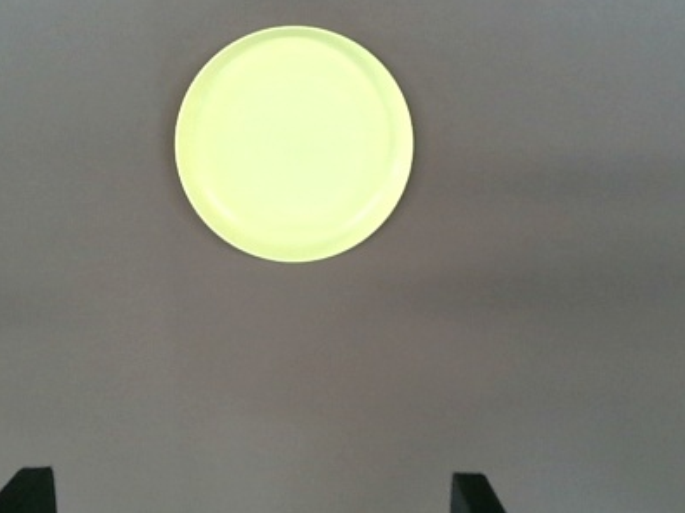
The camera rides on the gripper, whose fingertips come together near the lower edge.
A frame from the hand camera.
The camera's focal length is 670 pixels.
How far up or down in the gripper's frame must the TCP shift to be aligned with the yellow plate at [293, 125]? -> up: 0.111m
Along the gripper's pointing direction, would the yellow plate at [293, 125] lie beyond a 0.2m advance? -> yes
